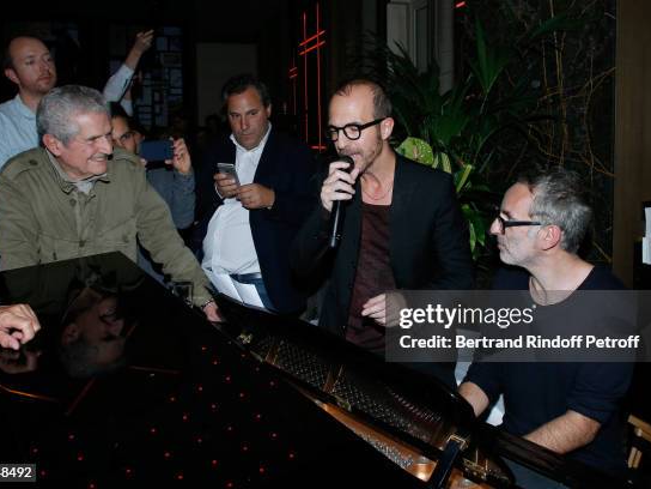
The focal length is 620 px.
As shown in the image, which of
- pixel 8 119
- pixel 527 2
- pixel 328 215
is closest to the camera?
pixel 328 215

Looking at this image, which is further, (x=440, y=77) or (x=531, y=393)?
(x=440, y=77)

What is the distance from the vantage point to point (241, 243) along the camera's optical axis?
305 cm

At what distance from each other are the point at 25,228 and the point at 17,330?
75 centimetres

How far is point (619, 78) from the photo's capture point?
128 inches

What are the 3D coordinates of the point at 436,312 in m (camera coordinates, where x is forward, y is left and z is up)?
(2.25, -0.40, -0.24)

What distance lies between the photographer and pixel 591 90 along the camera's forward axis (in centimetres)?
341

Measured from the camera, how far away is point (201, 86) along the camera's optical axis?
566 inches

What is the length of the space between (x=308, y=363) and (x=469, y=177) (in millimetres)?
1938

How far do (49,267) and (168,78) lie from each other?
681 centimetres

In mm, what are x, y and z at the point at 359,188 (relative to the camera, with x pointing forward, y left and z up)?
(2290, -125, 204)

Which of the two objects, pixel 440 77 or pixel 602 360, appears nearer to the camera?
pixel 602 360

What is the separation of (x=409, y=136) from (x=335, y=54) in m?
4.03

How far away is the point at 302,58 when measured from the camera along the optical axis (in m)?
9.10

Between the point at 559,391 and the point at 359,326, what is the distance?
0.72 metres

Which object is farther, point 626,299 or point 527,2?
point 527,2

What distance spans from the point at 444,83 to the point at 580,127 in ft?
4.74

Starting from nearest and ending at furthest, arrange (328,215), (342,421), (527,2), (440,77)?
(342,421), (328,215), (527,2), (440,77)

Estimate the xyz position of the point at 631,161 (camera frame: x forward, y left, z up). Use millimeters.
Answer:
(3320, -1618, 440)

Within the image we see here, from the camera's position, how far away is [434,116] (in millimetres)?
3451

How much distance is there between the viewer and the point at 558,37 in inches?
140

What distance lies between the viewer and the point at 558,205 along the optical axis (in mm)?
1899

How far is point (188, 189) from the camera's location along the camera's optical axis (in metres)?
3.00
